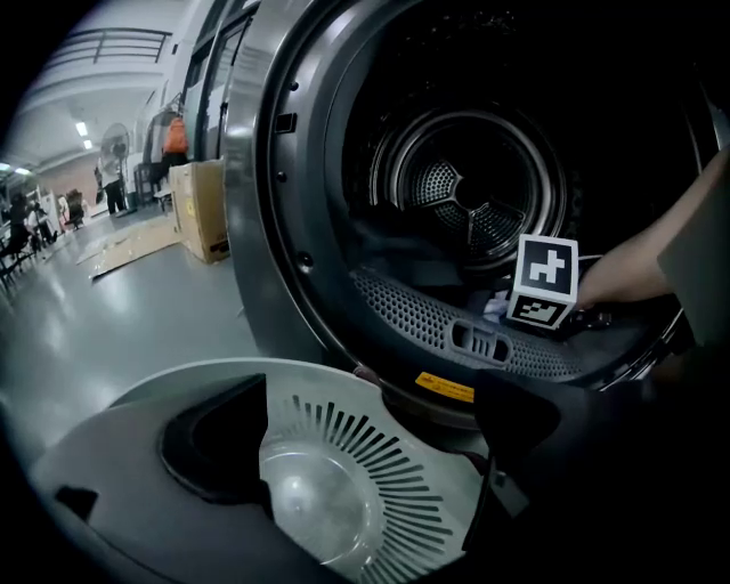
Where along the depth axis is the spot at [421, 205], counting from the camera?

498 mm

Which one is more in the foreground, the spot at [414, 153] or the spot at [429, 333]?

The spot at [429, 333]

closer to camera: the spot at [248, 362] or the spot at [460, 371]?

The spot at [248, 362]

